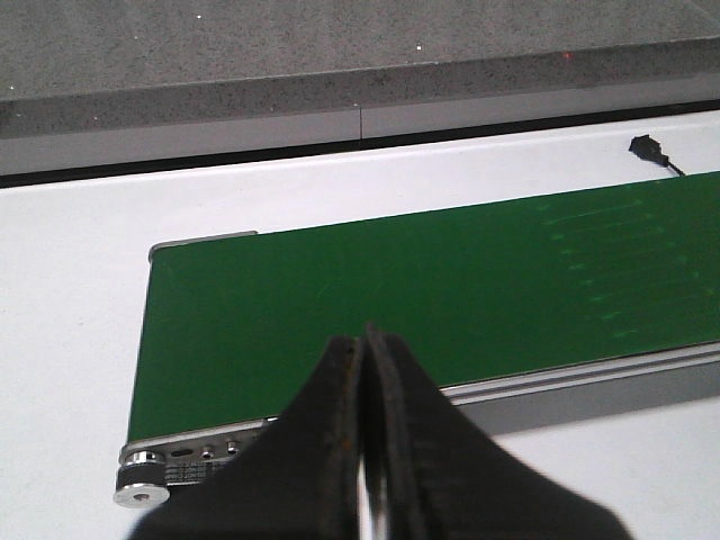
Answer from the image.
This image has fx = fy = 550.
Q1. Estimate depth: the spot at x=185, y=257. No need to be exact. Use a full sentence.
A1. The distance from the camera to the spot at x=185, y=257 is 40 cm.

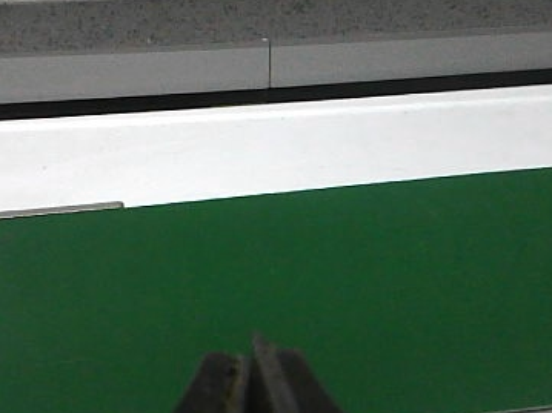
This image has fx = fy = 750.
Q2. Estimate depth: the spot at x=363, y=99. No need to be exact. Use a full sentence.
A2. The distance from the camera to the spot at x=363, y=99 is 61 cm.

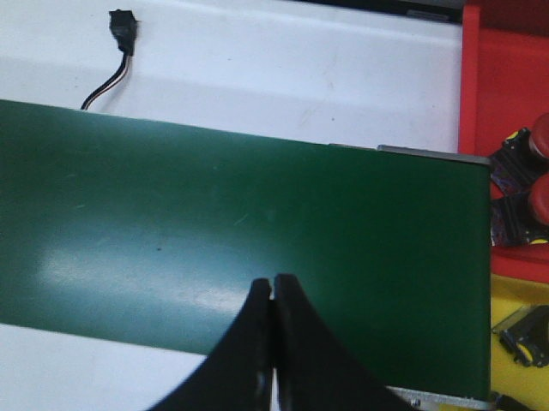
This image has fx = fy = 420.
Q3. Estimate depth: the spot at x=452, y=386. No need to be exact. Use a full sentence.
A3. The distance from the camera to the spot at x=452, y=386 is 25 cm.

